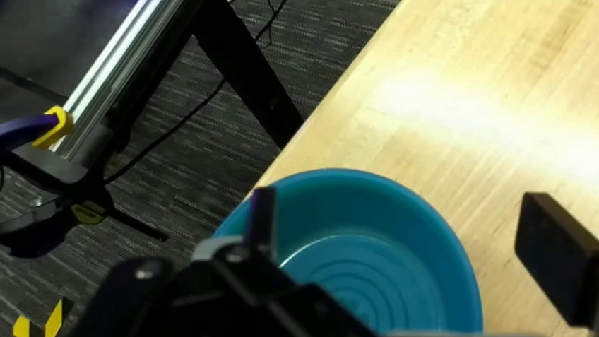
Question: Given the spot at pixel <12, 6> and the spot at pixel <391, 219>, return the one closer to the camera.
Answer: the spot at pixel <391, 219>

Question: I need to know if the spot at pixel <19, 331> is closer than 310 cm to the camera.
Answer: yes

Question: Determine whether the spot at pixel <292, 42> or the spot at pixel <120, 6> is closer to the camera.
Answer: the spot at pixel <120, 6>

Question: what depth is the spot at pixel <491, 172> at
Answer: 27.2 cm

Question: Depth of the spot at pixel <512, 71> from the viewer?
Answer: 29.0 cm

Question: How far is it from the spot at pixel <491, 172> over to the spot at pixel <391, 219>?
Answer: 8.2 cm

